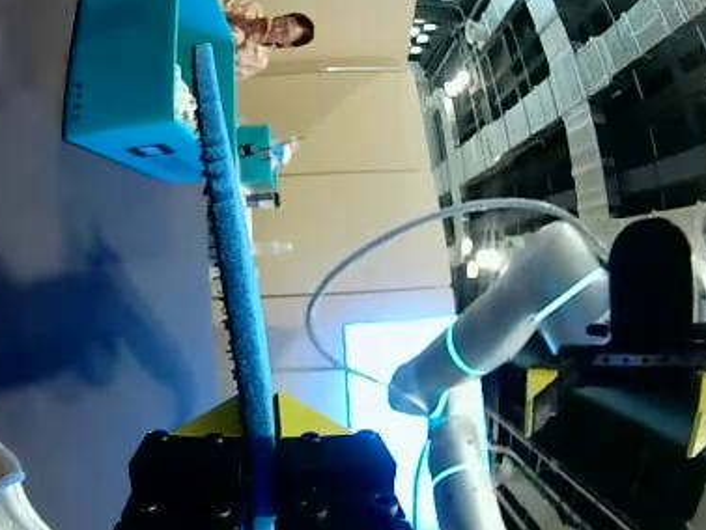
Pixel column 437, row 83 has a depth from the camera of 6.9 metres.
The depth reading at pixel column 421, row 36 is 6.1 metres.
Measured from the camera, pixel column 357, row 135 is 2.6 metres away.
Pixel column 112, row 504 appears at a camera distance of 0.4 metres.
